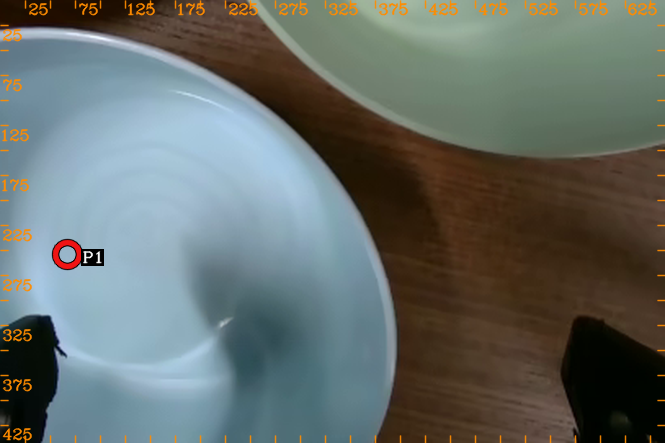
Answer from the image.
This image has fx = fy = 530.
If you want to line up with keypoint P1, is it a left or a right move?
left

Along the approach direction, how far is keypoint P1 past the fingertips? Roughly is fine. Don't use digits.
five centimetres

